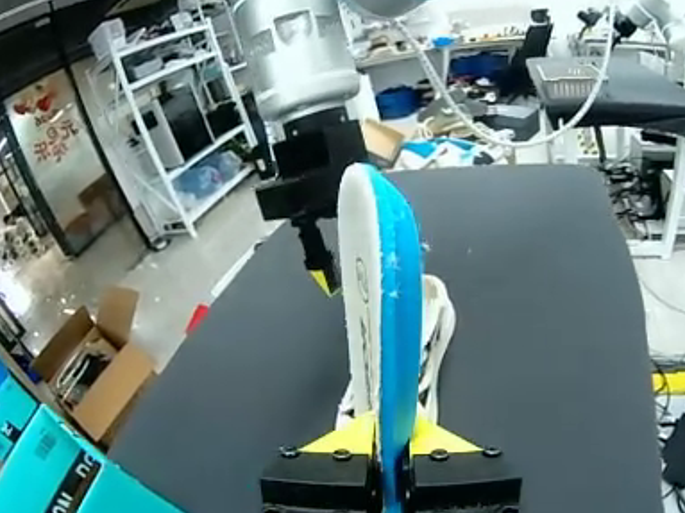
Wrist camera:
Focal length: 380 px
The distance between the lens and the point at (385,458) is 9.0 centimeters.
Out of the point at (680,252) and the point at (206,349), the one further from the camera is the point at (680,252).
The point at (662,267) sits 124.8 centimeters from the camera.
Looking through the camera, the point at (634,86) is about 109.3 centimeters away.
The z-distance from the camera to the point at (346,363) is 45.8 centimeters.
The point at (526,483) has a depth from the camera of 26.3 centimeters.
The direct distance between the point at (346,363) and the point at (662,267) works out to 162.8 centimeters.
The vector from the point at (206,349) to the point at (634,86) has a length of 171.8 centimeters.
